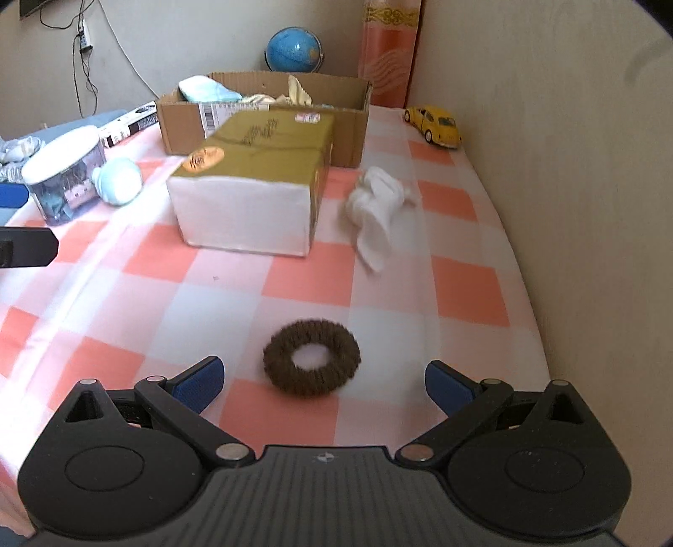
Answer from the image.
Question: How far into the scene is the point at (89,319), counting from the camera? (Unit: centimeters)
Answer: 16.8 cm, roughly.

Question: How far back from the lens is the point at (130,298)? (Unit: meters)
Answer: 0.182 m, roughly.

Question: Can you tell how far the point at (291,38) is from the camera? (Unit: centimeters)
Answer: Estimated at 81.4 cm.

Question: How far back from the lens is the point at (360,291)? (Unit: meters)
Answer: Maybe 0.197 m.

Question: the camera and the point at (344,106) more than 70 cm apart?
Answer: No

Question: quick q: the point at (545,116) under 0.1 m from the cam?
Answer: No

